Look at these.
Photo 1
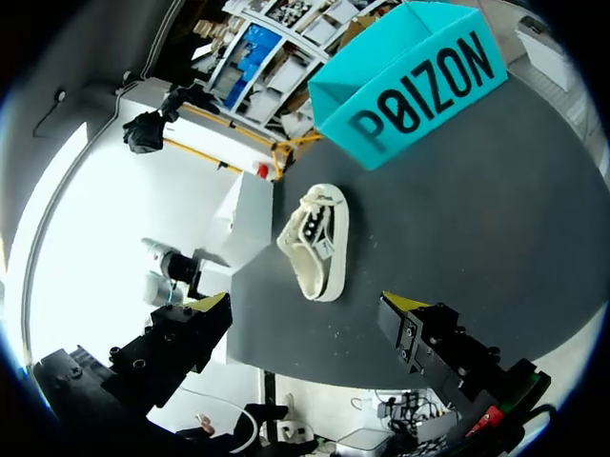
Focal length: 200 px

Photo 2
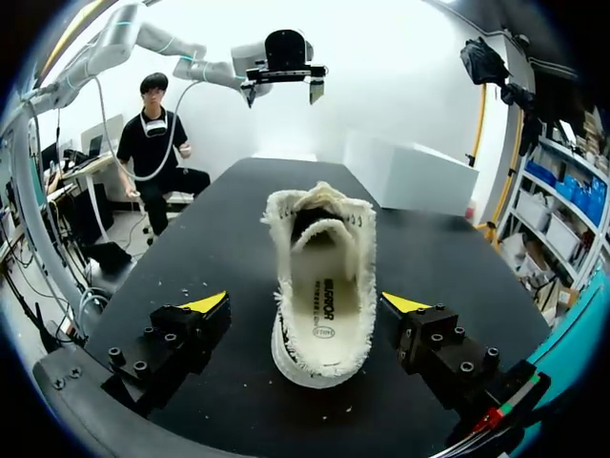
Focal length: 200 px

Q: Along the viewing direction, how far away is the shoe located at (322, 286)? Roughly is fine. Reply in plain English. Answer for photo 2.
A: 18cm or so.
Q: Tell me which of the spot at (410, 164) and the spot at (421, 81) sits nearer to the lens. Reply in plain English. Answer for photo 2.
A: The spot at (410, 164), by the look of it.
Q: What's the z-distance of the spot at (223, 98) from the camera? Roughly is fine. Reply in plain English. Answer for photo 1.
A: About 226cm.
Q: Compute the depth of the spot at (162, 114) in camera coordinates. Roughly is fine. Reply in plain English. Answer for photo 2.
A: Depth: 93cm.
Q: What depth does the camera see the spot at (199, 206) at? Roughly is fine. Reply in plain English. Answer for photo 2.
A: It's about 35cm away.
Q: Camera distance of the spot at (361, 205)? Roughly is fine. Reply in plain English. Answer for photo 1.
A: 40cm or so.
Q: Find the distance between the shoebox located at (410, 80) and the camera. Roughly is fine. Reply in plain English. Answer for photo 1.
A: The camera is 22cm from the shoebox located at (410, 80).
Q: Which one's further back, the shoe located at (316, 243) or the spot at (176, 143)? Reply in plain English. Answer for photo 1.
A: The spot at (176, 143) is further away.
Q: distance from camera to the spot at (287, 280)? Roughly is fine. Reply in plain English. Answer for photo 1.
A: Roughly 52cm.
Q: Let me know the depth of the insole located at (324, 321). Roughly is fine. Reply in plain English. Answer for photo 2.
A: The insole located at (324, 321) sits about 15cm away.
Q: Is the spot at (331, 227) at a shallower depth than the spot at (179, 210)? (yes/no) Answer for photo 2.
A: yes
